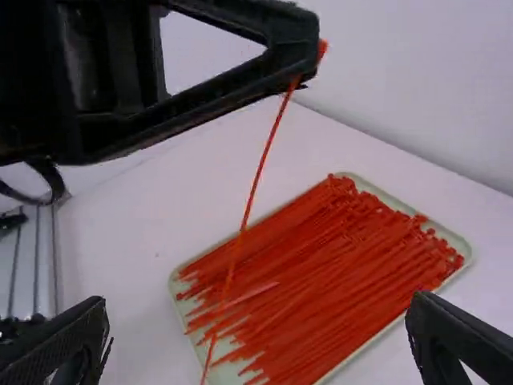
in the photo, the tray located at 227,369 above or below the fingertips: below
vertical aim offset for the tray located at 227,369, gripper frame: down: 27.8 centimetres
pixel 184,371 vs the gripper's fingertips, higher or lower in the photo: lower
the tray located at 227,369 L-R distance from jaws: left: 3.8 centimetres
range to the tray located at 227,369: 37.5 centimetres
